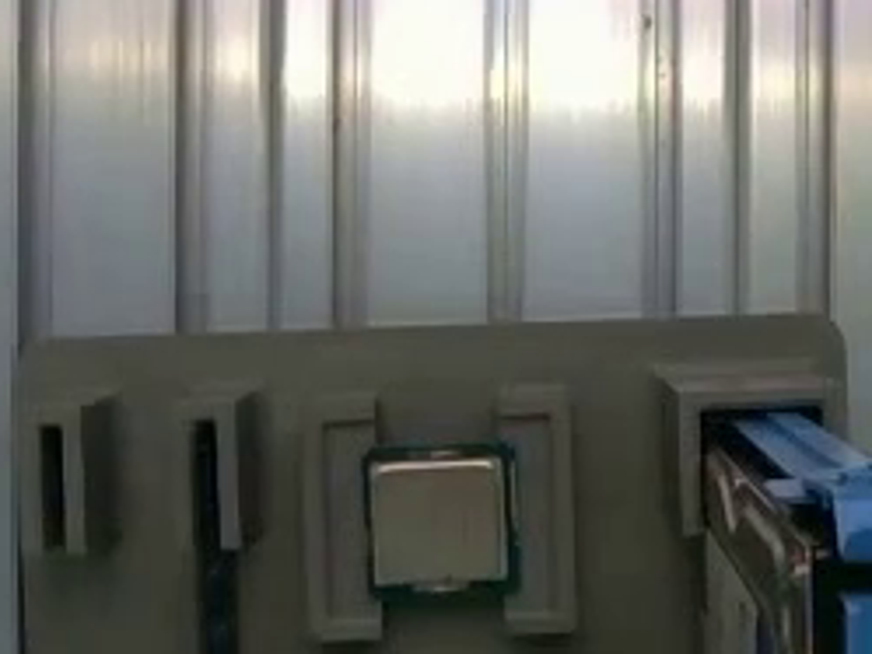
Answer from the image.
**If you pull the disk located at x=852, y=606 toward the centre of the photo, on which side of it are you, left or right?**
left

**If the disk located at x=852, y=606 were mistakenly moved to exactly where the small square processor chip located at x=432, y=526 is, would it shift to the left or right?**
left

